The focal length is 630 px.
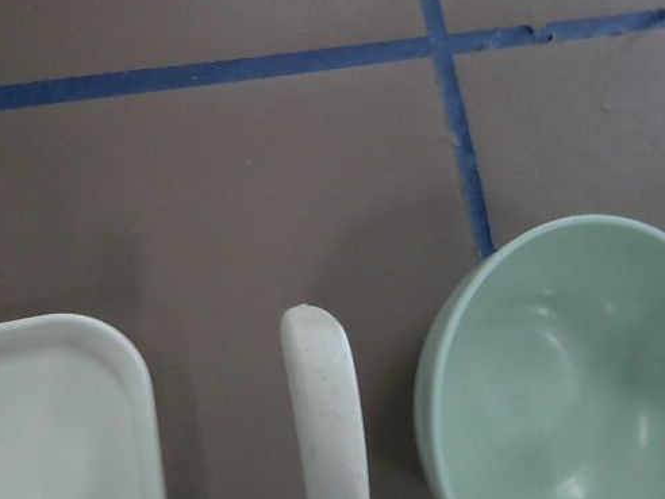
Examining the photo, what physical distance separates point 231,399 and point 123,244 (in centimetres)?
7.4

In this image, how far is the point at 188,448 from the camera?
23.9cm

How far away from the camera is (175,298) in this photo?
244 millimetres

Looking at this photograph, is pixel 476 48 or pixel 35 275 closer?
pixel 35 275

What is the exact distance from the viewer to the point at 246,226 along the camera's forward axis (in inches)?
10.05

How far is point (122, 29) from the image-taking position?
0.821 ft

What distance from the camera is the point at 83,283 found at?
0.773 feet

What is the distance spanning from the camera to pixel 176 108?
0.830 feet

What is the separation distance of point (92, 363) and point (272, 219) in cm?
8.9

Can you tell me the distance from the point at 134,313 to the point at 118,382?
0.086ft

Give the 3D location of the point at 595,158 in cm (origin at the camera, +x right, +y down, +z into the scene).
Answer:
(12.4, -4.3, 30.4)

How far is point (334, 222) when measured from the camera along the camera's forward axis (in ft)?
0.871

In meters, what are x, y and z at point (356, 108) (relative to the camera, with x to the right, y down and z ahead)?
(0.010, -0.062, 0.274)

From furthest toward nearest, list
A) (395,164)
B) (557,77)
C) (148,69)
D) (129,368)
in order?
1. (557,77)
2. (395,164)
3. (148,69)
4. (129,368)

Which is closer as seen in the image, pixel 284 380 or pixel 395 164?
pixel 284 380

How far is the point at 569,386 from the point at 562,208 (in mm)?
80

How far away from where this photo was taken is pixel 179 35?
25.6 centimetres

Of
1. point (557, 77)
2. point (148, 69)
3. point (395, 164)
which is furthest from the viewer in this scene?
point (557, 77)

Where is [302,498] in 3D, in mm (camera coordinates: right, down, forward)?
(-12, 97, 249)

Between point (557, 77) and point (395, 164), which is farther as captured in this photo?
point (557, 77)

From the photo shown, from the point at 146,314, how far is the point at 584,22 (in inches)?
9.78

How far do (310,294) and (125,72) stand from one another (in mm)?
118

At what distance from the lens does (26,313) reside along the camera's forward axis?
22.9 cm
